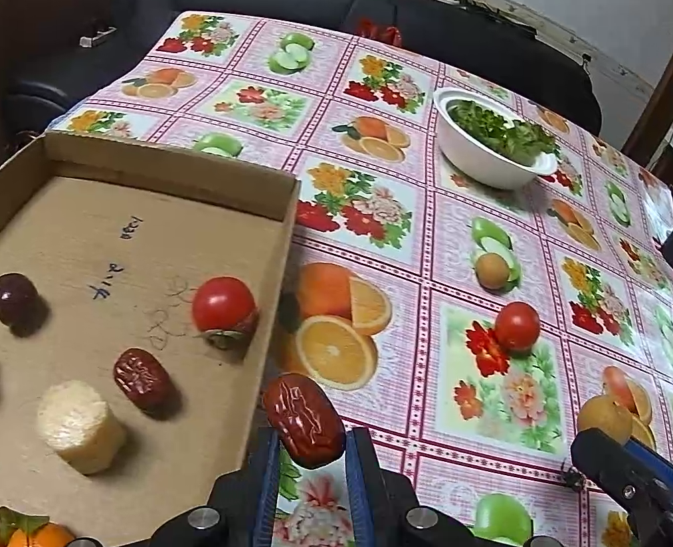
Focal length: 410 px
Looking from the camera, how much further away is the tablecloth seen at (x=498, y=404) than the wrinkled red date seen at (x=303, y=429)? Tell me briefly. Roughly 113 mm.
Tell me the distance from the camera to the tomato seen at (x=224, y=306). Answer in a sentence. That's 190 mm.
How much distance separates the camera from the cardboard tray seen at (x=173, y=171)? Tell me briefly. Roughly 263 mm.
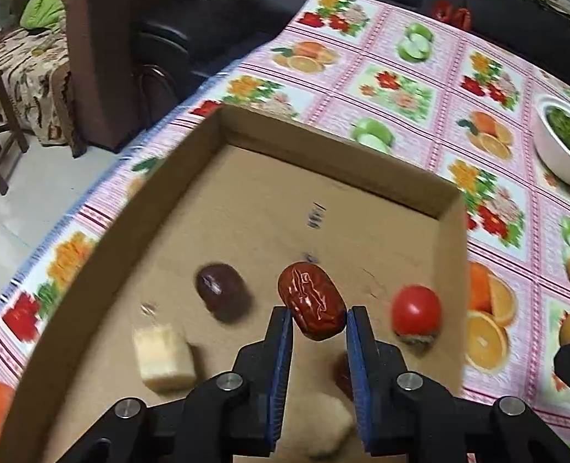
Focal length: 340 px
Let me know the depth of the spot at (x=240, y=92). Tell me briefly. Somewhere near 332 mm.
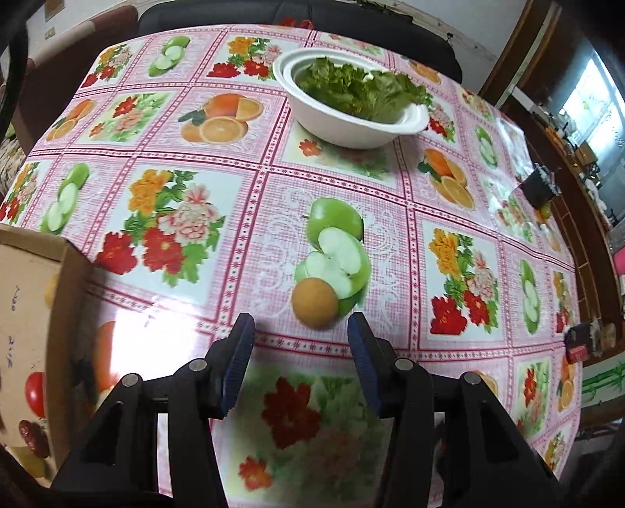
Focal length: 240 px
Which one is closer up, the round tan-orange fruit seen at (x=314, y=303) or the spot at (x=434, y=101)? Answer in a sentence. It's the round tan-orange fruit seen at (x=314, y=303).
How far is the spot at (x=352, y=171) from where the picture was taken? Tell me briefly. Maybe 192 mm.
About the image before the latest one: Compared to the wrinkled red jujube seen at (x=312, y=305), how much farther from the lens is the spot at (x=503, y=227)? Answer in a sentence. My estimate is 144 mm.
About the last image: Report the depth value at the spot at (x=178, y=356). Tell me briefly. 116 mm.
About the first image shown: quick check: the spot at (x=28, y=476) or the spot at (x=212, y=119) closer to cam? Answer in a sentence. The spot at (x=28, y=476) is nearer.
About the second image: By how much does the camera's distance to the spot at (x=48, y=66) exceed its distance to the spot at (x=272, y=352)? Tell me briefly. Around 1004 mm deeper.
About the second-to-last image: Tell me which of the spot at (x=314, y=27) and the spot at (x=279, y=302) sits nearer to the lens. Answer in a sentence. The spot at (x=279, y=302) is nearer the lens.
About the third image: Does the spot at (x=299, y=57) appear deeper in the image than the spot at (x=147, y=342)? Yes
